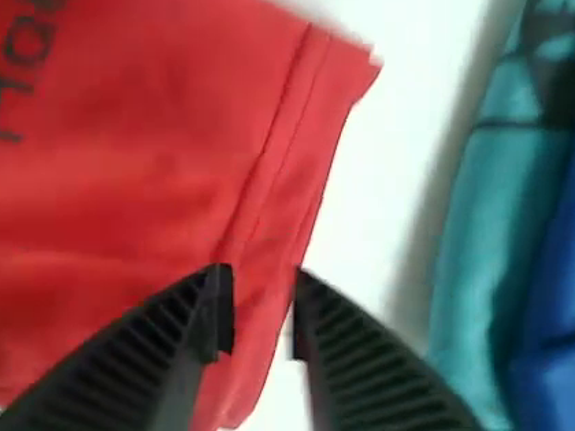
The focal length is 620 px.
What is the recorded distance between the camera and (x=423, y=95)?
182 mm

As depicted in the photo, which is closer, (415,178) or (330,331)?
(330,331)

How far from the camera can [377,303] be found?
198 millimetres

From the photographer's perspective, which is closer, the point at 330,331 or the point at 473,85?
the point at 330,331

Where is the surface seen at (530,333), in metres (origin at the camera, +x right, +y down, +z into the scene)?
(0.064, 0.031, 0.166)

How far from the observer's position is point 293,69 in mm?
177

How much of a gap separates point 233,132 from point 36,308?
0.079m

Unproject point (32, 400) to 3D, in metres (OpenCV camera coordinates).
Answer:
(-0.037, 0.027, 0.089)

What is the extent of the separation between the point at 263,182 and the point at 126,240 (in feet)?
0.146

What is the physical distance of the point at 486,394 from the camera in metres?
0.174

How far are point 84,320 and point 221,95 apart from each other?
7.9 centimetres

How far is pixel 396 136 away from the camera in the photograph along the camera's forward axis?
0.185 metres

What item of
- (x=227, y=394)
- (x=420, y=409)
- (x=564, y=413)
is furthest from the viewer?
(x=227, y=394)

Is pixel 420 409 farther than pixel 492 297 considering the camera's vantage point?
No

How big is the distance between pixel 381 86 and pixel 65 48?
0.090 meters

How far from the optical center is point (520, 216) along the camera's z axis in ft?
0.555

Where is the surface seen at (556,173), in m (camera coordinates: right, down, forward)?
(0.071, -0.011, 0.166)

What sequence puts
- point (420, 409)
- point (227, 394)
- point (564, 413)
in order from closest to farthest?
1. point (420, 409)
2. point (564, 413)
3. point (227, 394)

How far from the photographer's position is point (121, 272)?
0.608 ft

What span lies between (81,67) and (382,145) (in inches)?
3.53

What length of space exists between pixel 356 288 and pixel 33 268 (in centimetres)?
9.8

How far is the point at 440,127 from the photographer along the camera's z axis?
0.606 ft

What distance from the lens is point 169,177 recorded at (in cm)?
17.9
